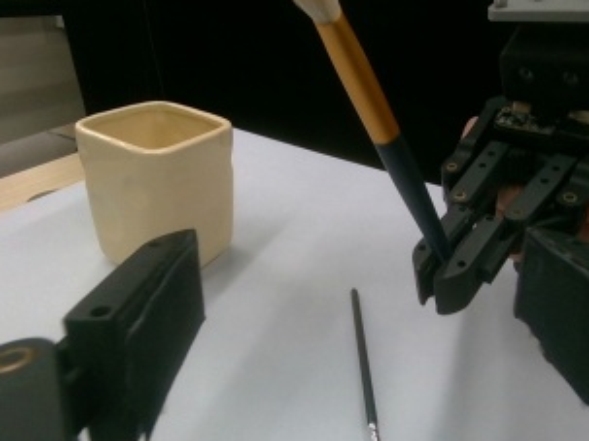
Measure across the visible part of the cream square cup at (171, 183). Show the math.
Physical span ≈ 9.7 cm
Endpoints: (86, 183), (232, 183)
Span in the image = 232 − 86 = 146 px
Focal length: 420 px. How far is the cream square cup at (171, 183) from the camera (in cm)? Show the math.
Depth = focal length × physical span / span in the image = 420 × 9.7 / 146 = 27.9 cm
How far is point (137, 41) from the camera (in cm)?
102.8
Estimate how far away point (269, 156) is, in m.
0.531
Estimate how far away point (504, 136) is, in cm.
21.2
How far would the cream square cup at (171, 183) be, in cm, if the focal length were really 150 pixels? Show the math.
Depth = focal length × physical span / span in the image = 150 × 9.7 / 146 = 10.0 cm
